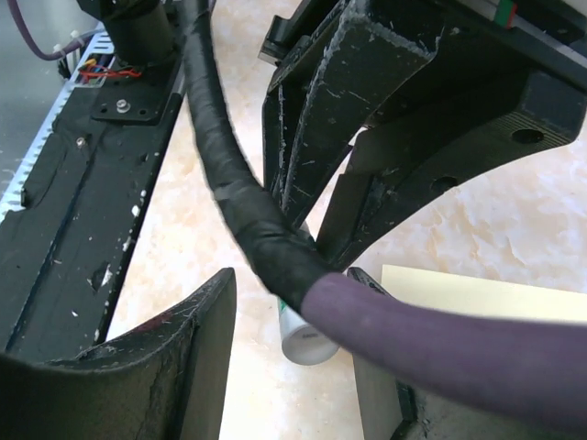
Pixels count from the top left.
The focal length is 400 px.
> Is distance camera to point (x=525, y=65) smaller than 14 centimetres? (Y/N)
Y
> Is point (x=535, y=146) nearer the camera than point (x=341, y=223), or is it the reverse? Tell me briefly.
That would be point (x=535, y=146).
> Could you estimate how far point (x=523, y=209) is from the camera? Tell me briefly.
It's 33.1 centimetres away.
